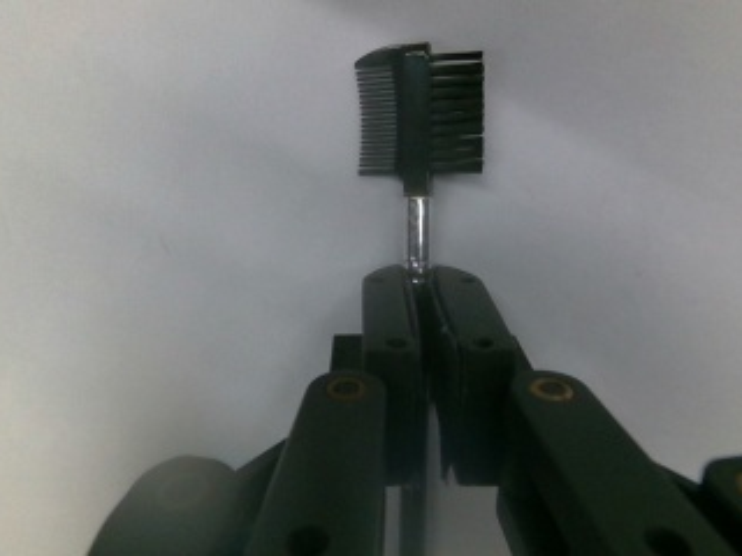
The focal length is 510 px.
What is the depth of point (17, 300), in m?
0.113
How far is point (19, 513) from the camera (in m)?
0.122
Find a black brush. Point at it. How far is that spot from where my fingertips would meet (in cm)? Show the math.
Where the fingertips would meet: pixel (412, 306), depth: about 11.2 cm
Black brush: pixel (418, 86), depth: about 8.7 cm
Forward = object depth - fingertip depth = 8.7 - 11.2 = -2.5 cm
Right of the fingertips: about -0.1 cm
Down from the fingertips: about -3.9 cm
Distance = sqrt(forward^2 + right^2 + down^2) = sqrt((-2.5)^2 + (-0.1)^2 + (-3.9)^2) = 4.6 cm
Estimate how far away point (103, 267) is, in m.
0.111
